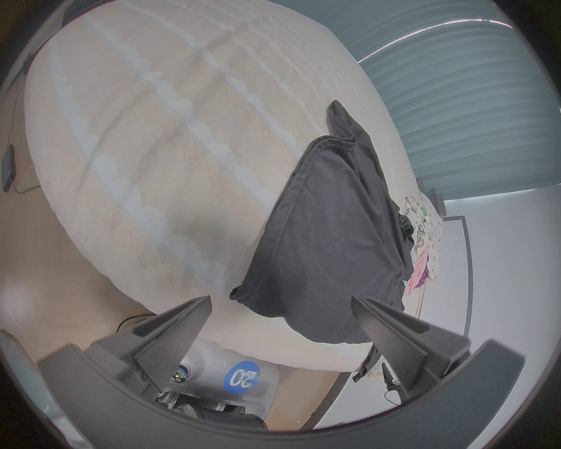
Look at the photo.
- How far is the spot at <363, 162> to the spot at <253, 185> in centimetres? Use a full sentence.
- distance from the spot at <363, 162> to the spot at <253, 185> is roughly 25.3 cm
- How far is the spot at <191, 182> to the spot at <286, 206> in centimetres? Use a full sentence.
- distance from the spot at <191, 182> to the spot at <286, 206> is roughly 8.5 cm
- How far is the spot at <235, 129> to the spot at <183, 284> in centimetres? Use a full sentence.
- distance from the spot at <235, 129> to the spot at <183, 284> is roughly 13.9 cm
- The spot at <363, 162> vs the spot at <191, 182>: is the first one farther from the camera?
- Yes
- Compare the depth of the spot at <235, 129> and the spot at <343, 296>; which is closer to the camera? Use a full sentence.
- Comparing the spot at <235, 129> with the spot at <343, 296>, the nearer to the camera is the spot at <235, 129>.
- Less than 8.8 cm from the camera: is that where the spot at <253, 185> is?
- No
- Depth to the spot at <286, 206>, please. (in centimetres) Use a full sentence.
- Measured from the camera, the spot at <286, 206> is 14.4 cm away.
